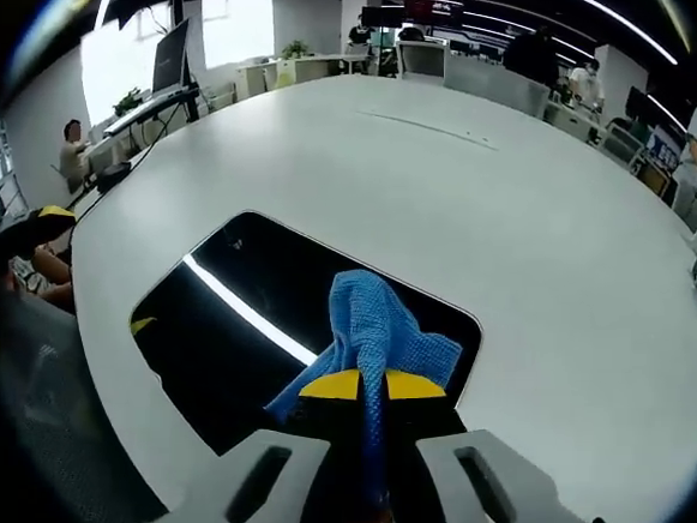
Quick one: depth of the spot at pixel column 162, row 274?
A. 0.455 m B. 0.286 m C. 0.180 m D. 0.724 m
C.

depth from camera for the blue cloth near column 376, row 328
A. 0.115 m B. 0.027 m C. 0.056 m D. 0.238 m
A.

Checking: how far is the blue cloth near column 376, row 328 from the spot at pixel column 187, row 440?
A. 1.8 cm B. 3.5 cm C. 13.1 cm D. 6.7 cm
C.

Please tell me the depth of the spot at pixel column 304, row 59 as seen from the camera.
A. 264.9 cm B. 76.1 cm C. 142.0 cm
A.

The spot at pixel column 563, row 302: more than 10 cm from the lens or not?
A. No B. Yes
B.

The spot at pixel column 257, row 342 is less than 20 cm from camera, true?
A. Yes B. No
A.

